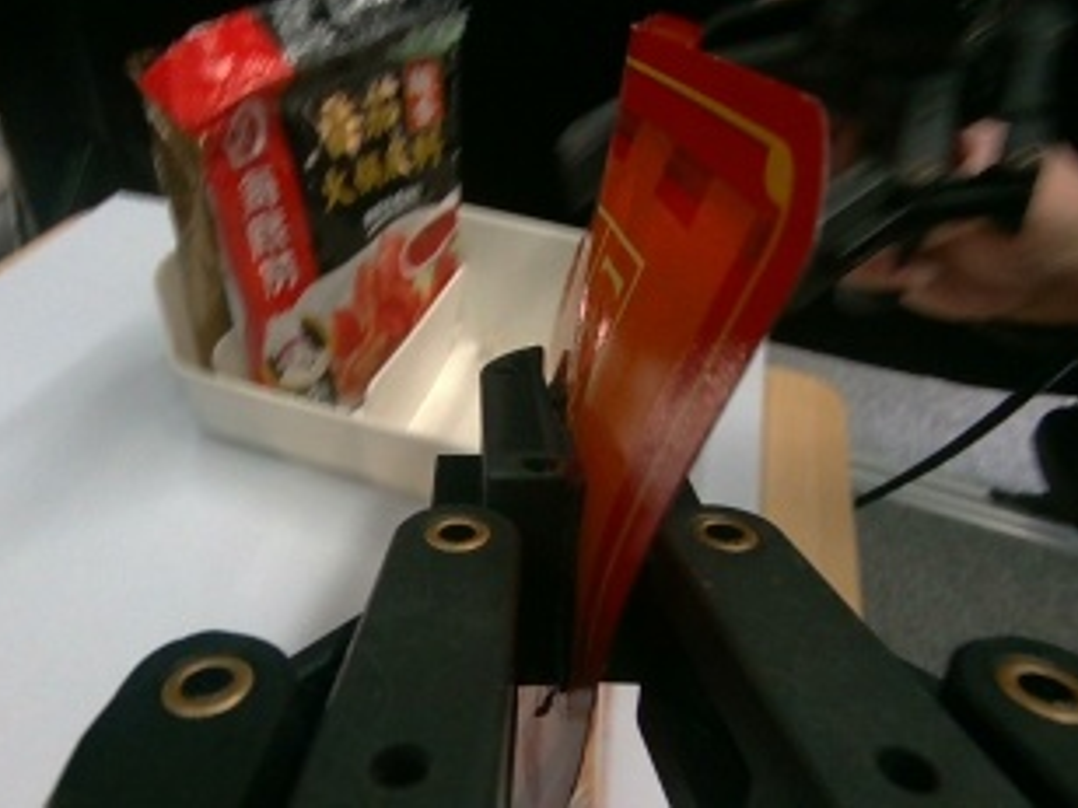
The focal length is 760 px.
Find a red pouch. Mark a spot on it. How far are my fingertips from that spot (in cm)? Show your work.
Where the fingertips would meet: pixel (541, 439), depth ≈ 11.4 cm
Red pouch: pixel (687, 267), depth ≈ 6.8 cm
Ahead = object depth - fingertip depth = 6.8 - 11.4 = -4.6 cm
Right of the fingertips ≈ 0.9 cm
Down from the fingertips ≈ -1.8 cm
Straight-line distance = √(ahead² + right² + down²) = √((-4.6)² + 0.9² + (-1.8)²) = 5.0 cm
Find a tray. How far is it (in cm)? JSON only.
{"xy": [313, 431], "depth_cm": 36.5}
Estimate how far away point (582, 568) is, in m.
0.081
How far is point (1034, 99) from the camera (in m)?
0.198
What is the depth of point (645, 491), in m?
0.068
